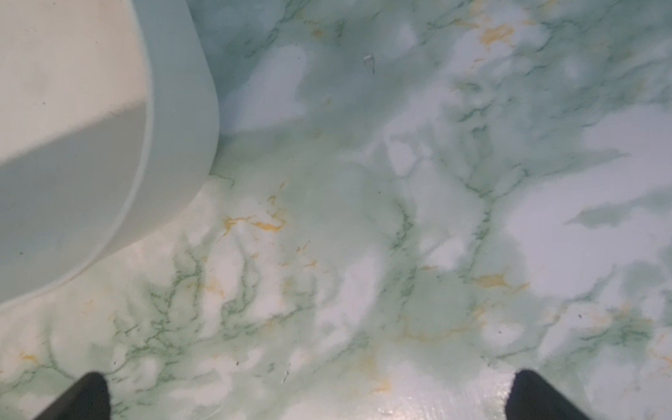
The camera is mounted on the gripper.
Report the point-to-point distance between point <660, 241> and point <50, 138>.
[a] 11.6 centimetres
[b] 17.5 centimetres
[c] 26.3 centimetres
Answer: c
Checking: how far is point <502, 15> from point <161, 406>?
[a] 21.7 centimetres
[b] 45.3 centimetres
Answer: a
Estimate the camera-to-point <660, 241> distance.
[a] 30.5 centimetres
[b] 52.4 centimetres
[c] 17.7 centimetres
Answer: c
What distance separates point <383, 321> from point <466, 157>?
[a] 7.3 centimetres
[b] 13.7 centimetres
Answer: a
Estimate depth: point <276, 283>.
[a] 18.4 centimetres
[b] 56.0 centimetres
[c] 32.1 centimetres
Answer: a
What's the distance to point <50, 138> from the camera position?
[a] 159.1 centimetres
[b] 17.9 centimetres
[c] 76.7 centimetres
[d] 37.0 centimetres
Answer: b
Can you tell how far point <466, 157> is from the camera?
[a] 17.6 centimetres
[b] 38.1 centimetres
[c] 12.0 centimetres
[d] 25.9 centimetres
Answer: a
